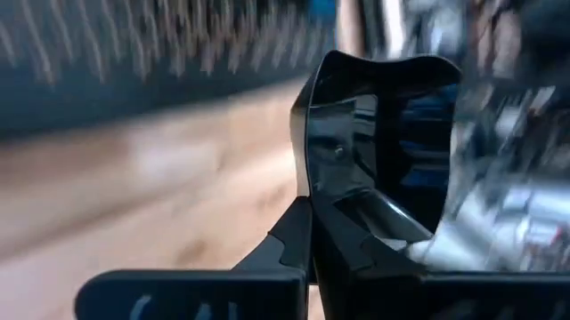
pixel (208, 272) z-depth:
3 cm
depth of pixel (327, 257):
8 cm
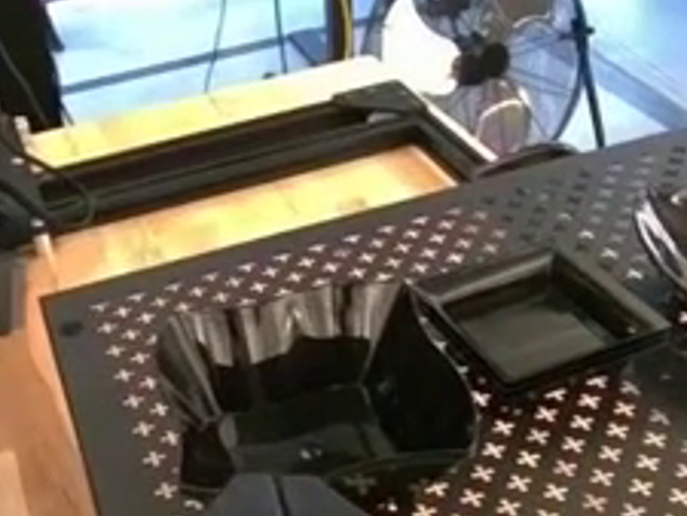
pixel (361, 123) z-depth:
84 cm
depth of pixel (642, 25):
328 cm
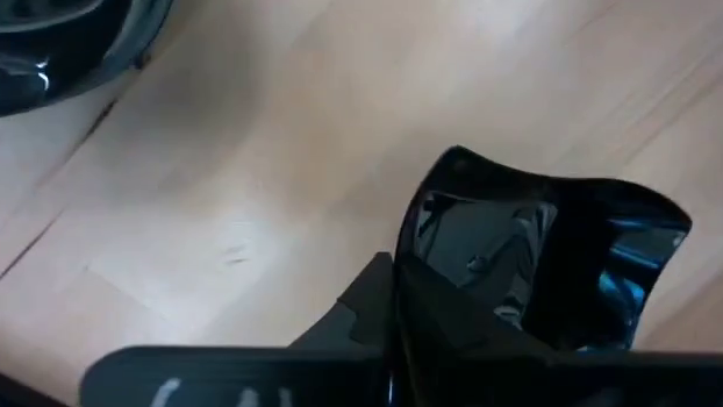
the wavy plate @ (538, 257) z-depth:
12 cm
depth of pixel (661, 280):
15 cm
